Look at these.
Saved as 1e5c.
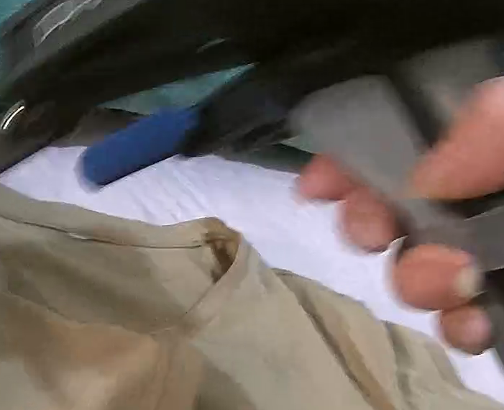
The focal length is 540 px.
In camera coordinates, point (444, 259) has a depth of 12.4 cm.
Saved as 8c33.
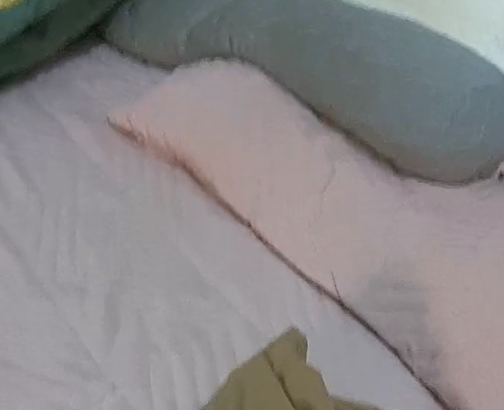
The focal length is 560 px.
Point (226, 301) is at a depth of 49.0 cm.
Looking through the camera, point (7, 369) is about 39.9 cm away.
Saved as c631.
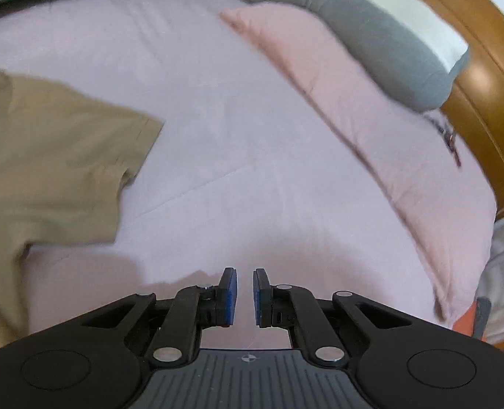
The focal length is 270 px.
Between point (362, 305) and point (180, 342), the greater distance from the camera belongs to point (362, 305).
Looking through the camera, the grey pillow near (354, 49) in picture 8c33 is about 62.2 cm away.
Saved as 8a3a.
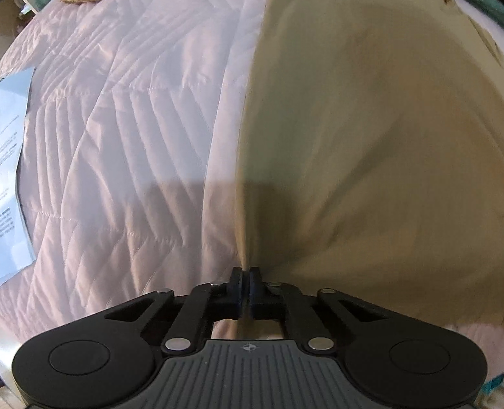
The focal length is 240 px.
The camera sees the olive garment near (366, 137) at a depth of 14.6 cm.
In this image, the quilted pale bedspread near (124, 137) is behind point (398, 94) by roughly 2.4 cm.
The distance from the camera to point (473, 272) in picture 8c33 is 50.8 cm.
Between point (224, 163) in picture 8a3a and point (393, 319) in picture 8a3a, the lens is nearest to point (393, 319) in picture 8a3a.
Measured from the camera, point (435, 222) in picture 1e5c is 12.5 cm away.
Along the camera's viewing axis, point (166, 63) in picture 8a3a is 18.2 cm out.
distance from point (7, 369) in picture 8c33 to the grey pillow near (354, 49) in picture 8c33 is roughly 49.2 cm
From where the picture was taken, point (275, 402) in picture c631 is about 4.4 cm away.
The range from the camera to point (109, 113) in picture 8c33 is 68.0 cm.
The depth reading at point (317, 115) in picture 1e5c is 13.4 cm.
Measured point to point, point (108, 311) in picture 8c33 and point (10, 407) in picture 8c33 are 12.0 cm apart.
